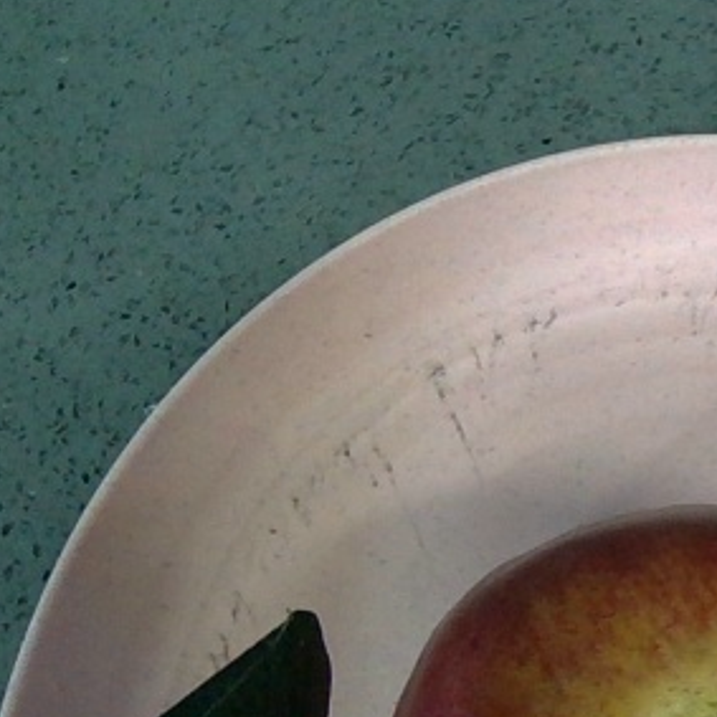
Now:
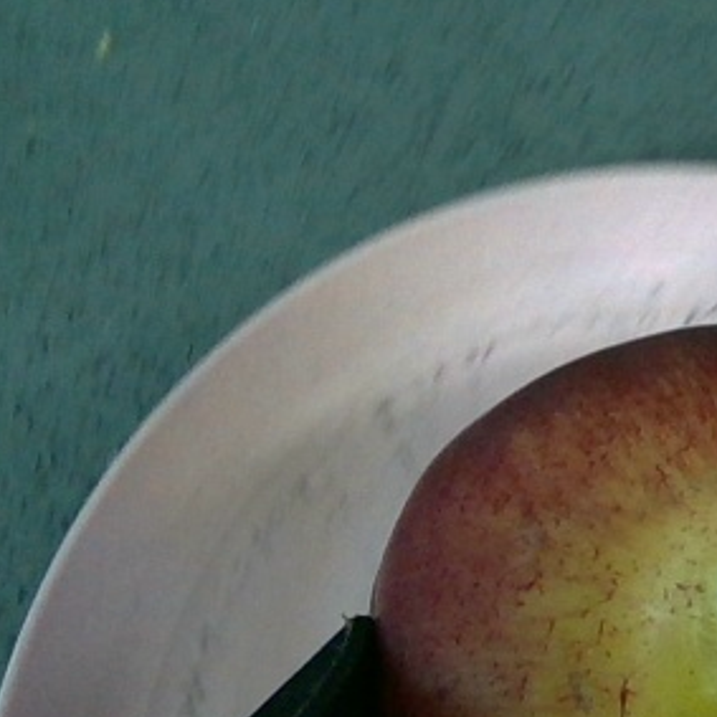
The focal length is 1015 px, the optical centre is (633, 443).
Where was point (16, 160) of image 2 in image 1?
[46, 96]
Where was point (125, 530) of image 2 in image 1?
[159, 486]
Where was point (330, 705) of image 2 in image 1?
on the gripper
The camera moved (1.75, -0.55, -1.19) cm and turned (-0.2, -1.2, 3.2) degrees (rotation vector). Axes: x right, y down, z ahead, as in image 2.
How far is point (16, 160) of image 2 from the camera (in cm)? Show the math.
In image 1: (46, 96)
Lens distortion: too large to triangulate
Depth ≈ 27.6 cm
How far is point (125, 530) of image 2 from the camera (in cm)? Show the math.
In image 1: (159, 486)
Lens distortion: small
With the camera's turn undone = (159, 486) rotated by (0.2, 1.2, -3.2) degrees = (188, 508)
Parallax in x = 188 − 125 = 63 px
Pixels from centre = 188 − 633 = -445 px
Depth = (focal length × move right − pixels from centre × move ahead) ÷ parallax = (1015 × 1.75 − (-445) × (-1.19)) ÷ 63 = (1776.25 − 529.55) ÷ 63 = 1246.7 ÷ 63 = 19.8 cm
